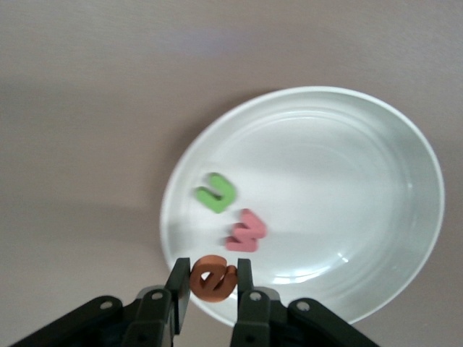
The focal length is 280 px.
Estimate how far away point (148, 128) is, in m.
0.20
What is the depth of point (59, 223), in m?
0.22
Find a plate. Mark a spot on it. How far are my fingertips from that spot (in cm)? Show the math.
Where the fingertips would meet: pixel (214, 276), depth: about 16.4 cm
Plate: pixel (340, 175), depth: about 20.4 cm
Ahead = object depth - fingertip depth = 20.4 - 16.4 = 4.0 cm
Right of the fingertips: about 8.9 cm
Down from the fingertips: about -5.9 cm
Straight-line distance = sqrt(ahead^2 + right^2 + down^2) = sqrt(4.0^2 + 8.9^2 + (-5.9)^2) = 11.4 cm
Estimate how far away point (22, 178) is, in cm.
20.5
